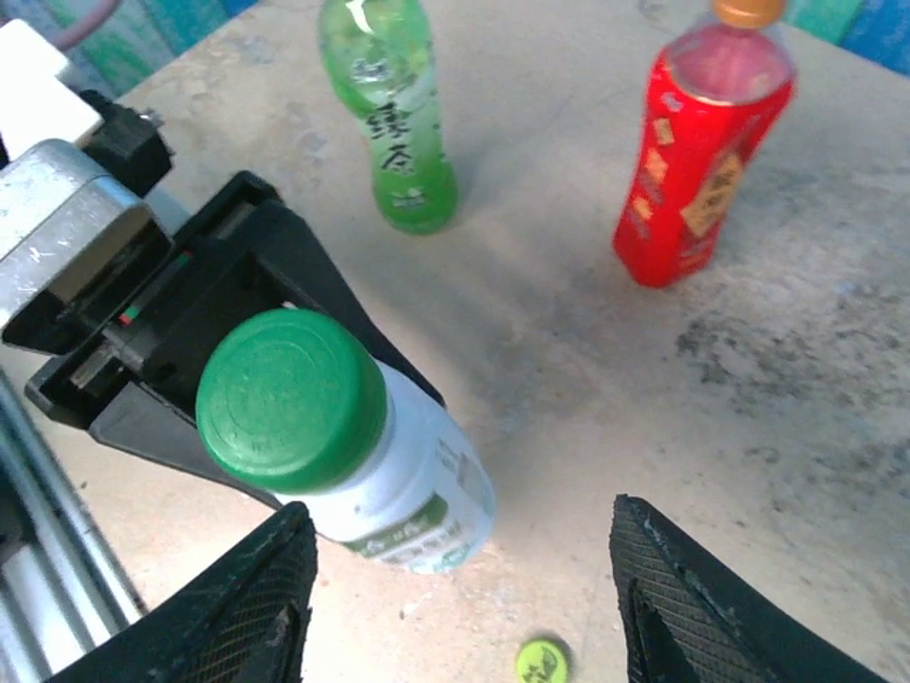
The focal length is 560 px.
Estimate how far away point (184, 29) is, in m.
0.64
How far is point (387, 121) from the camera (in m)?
0.35
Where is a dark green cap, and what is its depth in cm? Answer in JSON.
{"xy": [292, 409], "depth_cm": 11.7}
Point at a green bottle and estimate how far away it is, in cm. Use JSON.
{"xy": [374, 41], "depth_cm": 30.4}
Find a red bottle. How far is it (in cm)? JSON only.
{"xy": [721, 86], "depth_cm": 25.9}
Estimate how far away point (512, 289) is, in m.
0.43
